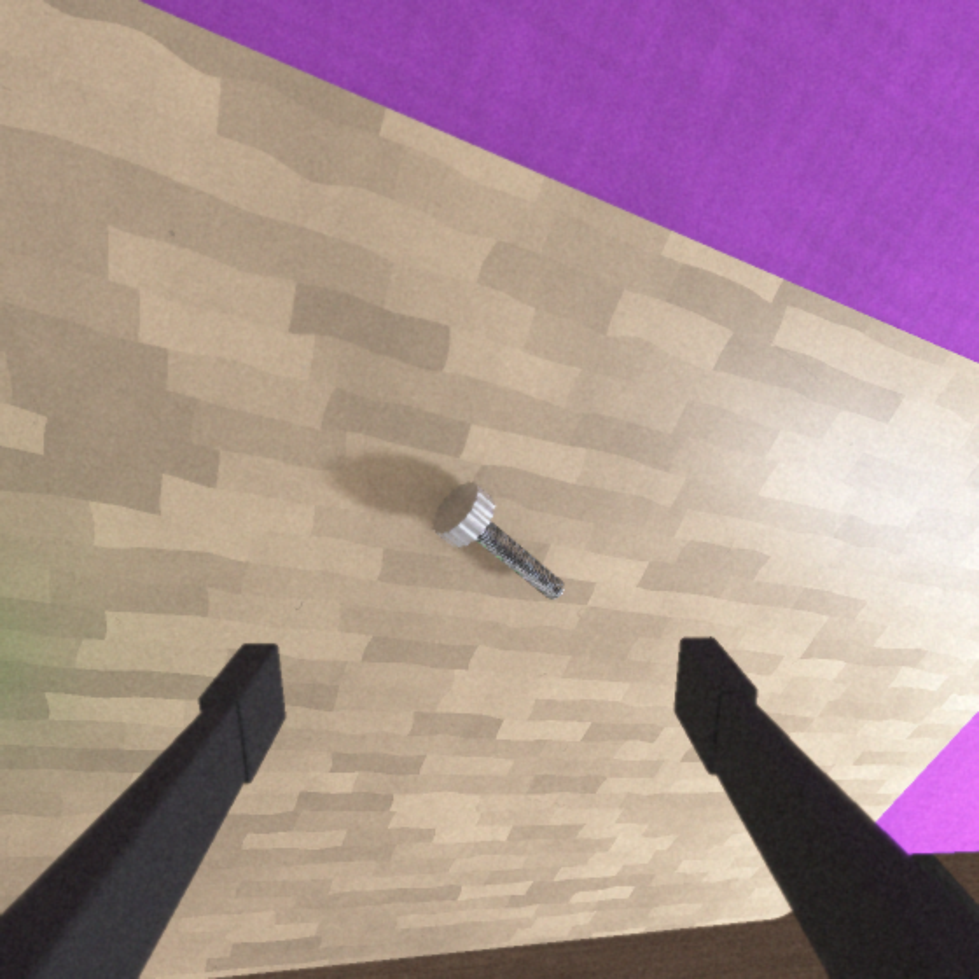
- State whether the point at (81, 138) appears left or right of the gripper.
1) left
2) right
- 1)
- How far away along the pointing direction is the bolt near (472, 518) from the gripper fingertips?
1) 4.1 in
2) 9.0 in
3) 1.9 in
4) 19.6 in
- 3)
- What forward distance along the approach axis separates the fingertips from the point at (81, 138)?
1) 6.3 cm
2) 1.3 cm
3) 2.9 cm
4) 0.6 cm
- 3)
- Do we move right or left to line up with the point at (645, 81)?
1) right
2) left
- 1)
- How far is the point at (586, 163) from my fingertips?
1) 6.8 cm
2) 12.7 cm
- 2)
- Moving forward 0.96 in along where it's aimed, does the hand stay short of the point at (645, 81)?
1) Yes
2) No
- 1)
